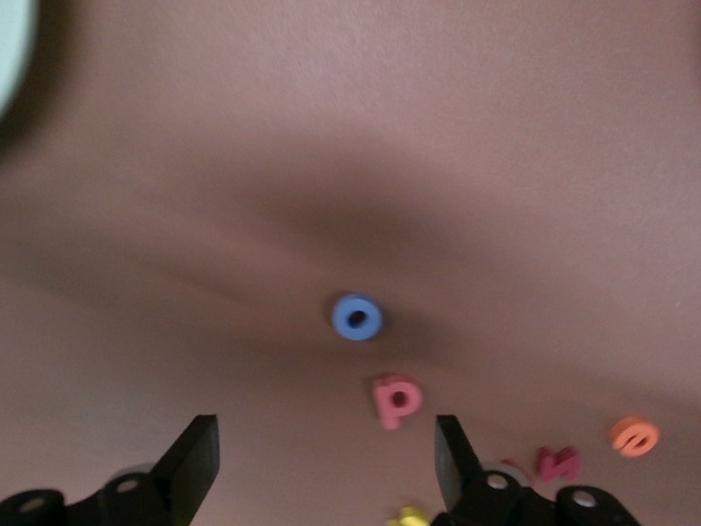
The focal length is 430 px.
Between the red-pink looped letter @ (395,400) and the surface at (184,189), the one closer to the camera is the surface at (184,189).
The nearer to the camera, of the surface at (157,402) and the surface at (122,31), is the surface at (122,31).
The photo places the surface at (674,377) at a depth of 0.25 m.
The red-pink looped letter @ (395,400) and the surface at (184,189) sit about 0.17 m from each other.
In this photo, of the surface at (388,78) and the surface at (323,404), the more distant one is the surface at (323,404).
